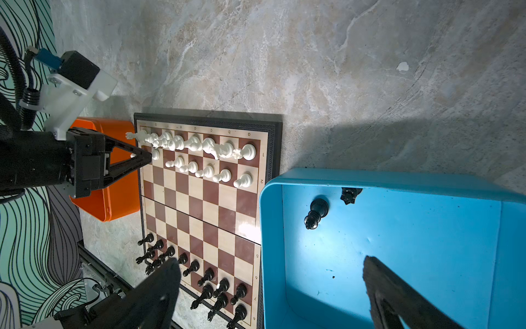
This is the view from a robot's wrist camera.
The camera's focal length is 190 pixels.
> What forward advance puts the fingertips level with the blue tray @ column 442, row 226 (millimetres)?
Around 55 millimetres to go.
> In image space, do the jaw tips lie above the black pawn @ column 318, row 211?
No.
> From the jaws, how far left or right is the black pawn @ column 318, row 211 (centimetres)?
5.1 centimetres right.
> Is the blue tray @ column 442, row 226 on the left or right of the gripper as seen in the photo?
Should be right.
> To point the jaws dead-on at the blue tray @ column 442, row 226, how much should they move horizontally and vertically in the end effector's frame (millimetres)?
Go 149 millimetres right and 31 millimetres down.
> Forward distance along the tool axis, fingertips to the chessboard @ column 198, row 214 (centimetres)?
16.2 centimetres along the approach axis.
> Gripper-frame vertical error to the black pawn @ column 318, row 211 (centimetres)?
The gripper should go 3.9 centimetres down.
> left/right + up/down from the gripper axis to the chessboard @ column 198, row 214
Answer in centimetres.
You'd move 10.9 centimetres left and 10.9 centimetres down.
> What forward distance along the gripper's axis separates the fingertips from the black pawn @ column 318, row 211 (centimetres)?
Something like 8.4 centimetres.
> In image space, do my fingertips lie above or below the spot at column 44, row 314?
The fingertips appear above the spot at column 44, row 314 in the frame.
